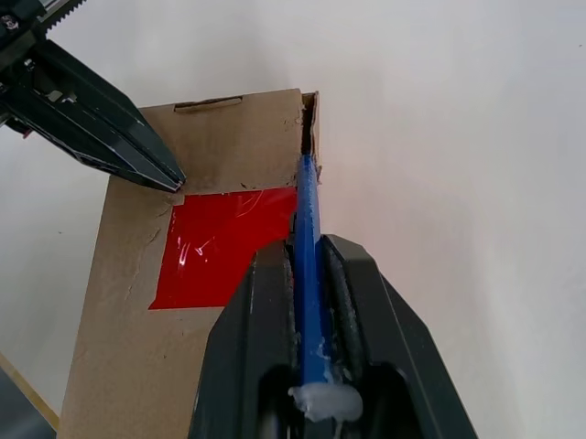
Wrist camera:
Depth of the blue cutter at (307, 238) from the viewer? 8.4 cm.
Depth of pixel (200, 198) from the viewer? 14.2 cm.
Depth of pixel (506, 390) from the viewer? 15.3 cm.
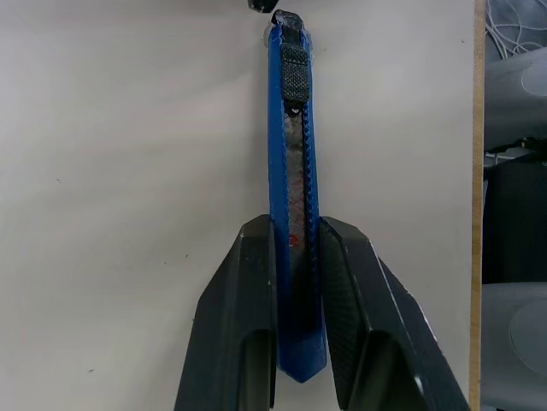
Depth of pixel (325, 70) from the viewer? 12.1 cm.
Depth of pixel (296, 34) from the viewer? 11.3 cm.
Depth of pixel (194, 221) from the viewer? 9.7 cm.
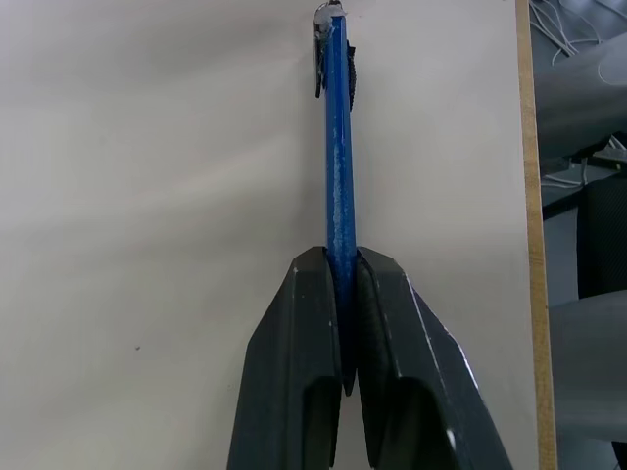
Depth of the blue shaft at (340, 166) from the viewer? 10.1 cm.
Depth of pixel (125, 196) from the viewer? 11.2 cm.
Depth of pixel (417, 71) from the viewer? 13.0 cm.
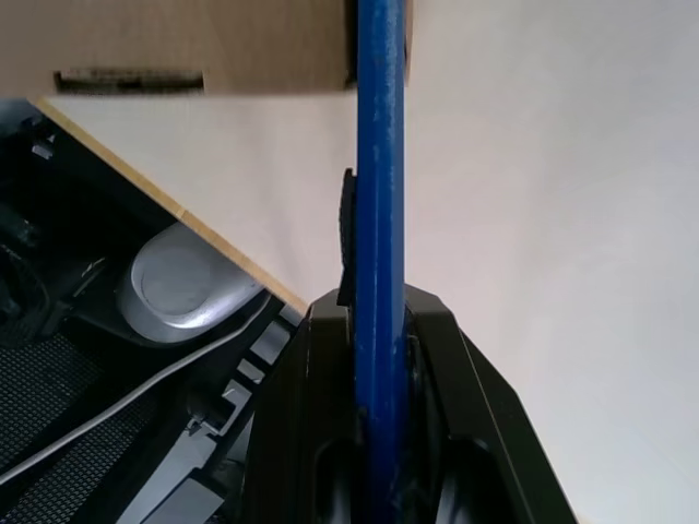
Depth of pixel (680, 185) from the viewer? 13.2 cm.
Depth of pixel (604, 204) from the viewer? 14.2 cm.
Depth of the slim blue cutter at (380, 197) from the viewer? 6.8 cm.
